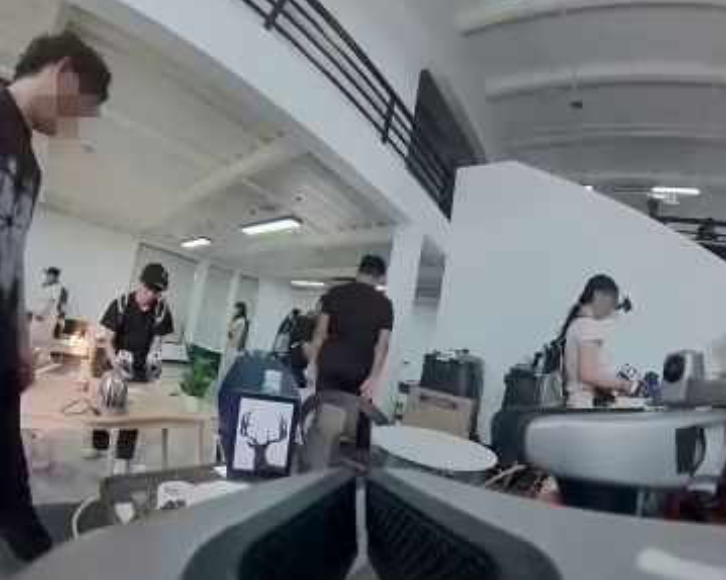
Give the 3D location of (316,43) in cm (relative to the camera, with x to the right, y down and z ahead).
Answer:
(-36.9, -203.0, 214.8)

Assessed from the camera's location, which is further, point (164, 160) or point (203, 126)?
point (164, 160)

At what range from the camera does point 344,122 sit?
2.24 meters

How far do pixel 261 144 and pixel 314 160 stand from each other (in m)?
0.50

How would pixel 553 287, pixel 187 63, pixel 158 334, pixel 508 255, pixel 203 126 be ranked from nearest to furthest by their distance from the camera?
1. pixel 187 63
2. pixel 158 334
3. pixel 203 126
4. pixel 553 287
5. pixel 508 255

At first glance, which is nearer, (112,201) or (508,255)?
(508,255)

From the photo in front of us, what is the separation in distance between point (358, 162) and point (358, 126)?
31.9 cm

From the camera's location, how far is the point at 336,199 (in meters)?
3.46

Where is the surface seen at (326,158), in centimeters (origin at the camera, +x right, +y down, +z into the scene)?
(-27.6, -101.7, 226.8)

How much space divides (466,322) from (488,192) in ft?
5.39

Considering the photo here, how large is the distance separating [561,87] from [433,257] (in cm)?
366.3

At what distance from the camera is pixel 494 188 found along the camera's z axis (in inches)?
139.46

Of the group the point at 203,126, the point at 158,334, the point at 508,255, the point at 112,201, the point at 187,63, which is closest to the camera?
the point at 187,63

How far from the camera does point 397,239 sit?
3.24 m

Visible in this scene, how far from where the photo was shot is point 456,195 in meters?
3.82

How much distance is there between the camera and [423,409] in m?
2.54

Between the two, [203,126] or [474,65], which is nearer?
[203,126]

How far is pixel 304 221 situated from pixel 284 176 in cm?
107.2

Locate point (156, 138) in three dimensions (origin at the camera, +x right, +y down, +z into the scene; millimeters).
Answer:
(-1922, -1467, 2427)

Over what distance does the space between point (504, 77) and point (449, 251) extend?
345.4 cm

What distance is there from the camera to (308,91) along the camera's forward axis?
194.0cm

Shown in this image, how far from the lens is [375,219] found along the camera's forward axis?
12.460 feet

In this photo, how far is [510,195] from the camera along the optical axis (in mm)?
3404
